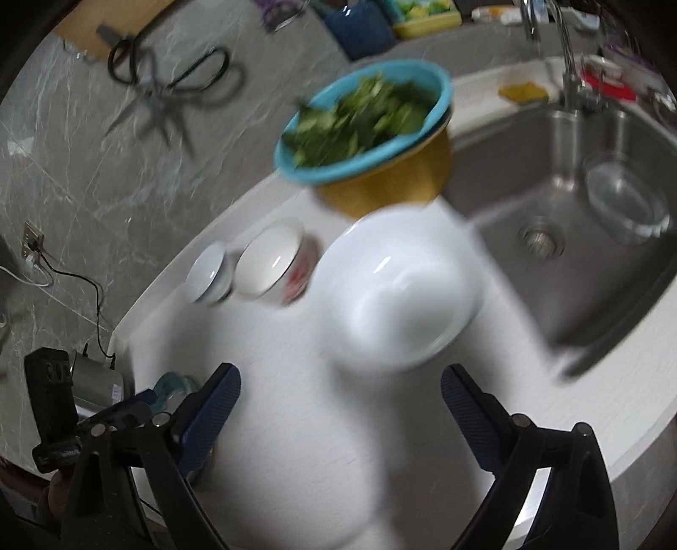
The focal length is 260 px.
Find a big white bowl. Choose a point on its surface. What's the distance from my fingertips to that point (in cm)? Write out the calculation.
Where the fingertips would meet: at (340, 361), depth ≈ 12.9 cm
Big white bowl: at (398, 285), depth ≈ 28.2 cm
Forward = object depth − fingertip depth = 28.2 − 12.9 = 15.3 cm
Right of the fingertips ≈ 6.6 cm
Down from the fingertips ≈ -4.2 cm
Straight-line distance = √(forward² + right² + down²) = √(15.3² + 6.6² + (-4.2)²) = 17.2 cm
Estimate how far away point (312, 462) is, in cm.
22.2
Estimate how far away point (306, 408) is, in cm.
26.0
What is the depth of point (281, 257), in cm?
37.8
